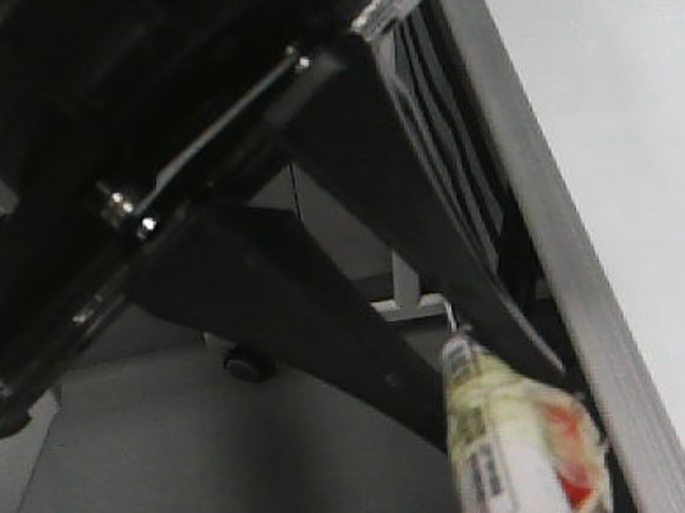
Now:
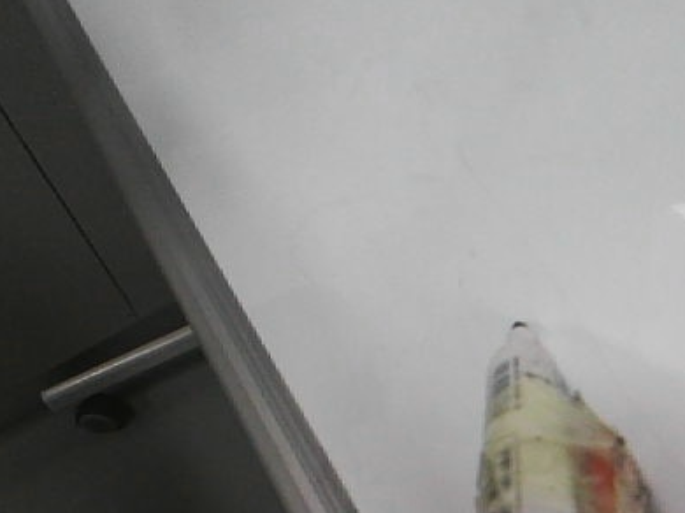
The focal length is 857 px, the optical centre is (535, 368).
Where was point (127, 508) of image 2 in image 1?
[248, 461]
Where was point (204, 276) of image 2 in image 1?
[598, 292]
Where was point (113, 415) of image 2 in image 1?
[262, 371]
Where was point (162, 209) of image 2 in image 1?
[562, 221]
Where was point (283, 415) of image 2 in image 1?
[662, 443]
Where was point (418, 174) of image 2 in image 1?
out of view
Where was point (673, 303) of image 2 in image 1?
out of view
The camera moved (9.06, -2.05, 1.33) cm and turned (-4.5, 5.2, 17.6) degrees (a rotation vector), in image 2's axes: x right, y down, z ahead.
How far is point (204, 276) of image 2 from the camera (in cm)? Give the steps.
In image 1: (598, 292)
Lens distortion: small
Without the rotation = (598, 292) rotated by (4.5, -5.2, -17.6) degrees = (485, 221)
Shift in x = 485 - 204 = 281 px
Pixels from centre = 485 - 535 = -50 px
Depth = (focal length * move right - pixels from centre * move ahead) / shift = (857 * 9.06 - (-50) * 1.33) / 281 = (7764.42 - (-66.5)) / 281 = 7830.92 / 281 = 27.9 cm
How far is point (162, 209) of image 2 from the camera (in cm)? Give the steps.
In image 1: (562, 221)
Lens distortion: small
Without the rotation = (562, 221) rotated by (4.5, -5.2, -17.6) degrees = (428, 162)
Shift in x = 428 - 162 = 266 px
Pixels from centre = 428 - 535 = -107 px
Depth = (focal length * move right - pixels from centre * move ahead) / shift = (857 * 9.06 - (-107) * 1.33) / 266 = (7764.42 - (-142.31)) / 266 = 7906.73 / 266 = 29.7 cm
